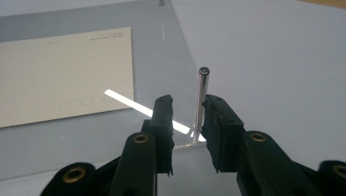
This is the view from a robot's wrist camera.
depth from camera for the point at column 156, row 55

0.210 m

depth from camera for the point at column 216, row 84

0.184 m

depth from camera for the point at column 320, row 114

0.164 m

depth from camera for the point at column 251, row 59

0.206 m

